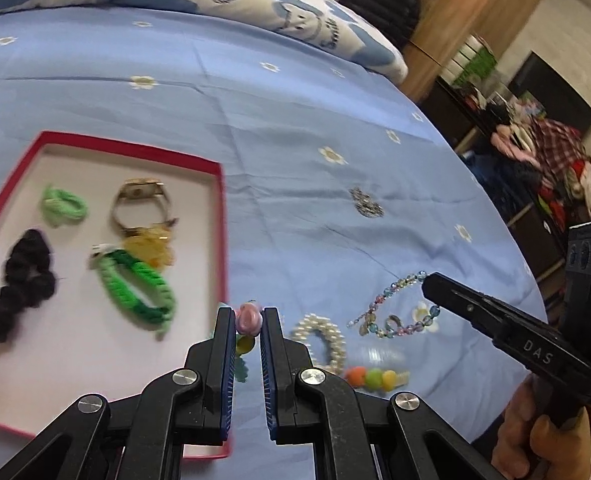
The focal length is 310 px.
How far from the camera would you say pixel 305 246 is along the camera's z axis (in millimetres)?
344

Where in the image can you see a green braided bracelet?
(135, 287)

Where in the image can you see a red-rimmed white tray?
(218, 220)

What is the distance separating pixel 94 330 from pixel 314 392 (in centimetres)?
18.6

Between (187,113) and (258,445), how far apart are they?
0.405 m

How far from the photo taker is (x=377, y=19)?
5.862 feet

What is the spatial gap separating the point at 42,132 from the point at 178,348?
264 millimetres

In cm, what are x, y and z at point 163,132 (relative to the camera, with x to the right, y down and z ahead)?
(-16.1, -13.6, 34.6)

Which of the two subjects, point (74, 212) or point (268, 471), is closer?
point (268, 471)

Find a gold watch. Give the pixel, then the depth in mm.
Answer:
(142, 205), 270 mm

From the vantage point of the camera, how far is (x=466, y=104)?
1.718 metres

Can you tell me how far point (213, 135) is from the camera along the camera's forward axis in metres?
0.385

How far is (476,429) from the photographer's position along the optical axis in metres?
0.297

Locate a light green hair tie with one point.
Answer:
(61, 205)

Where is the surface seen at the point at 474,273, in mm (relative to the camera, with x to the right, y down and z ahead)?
(344, 62, 515)

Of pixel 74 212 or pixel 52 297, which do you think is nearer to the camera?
pixel 52 297

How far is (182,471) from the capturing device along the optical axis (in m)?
0.152

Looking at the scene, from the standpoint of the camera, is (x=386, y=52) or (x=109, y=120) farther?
(x=386, y=52)

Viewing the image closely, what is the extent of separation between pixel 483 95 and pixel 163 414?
2501 millimetres

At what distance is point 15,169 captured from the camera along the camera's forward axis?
0.625 ft

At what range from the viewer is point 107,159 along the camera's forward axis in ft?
0.911

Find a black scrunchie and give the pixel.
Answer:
(19,285)

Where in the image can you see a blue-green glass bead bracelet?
(393,310)
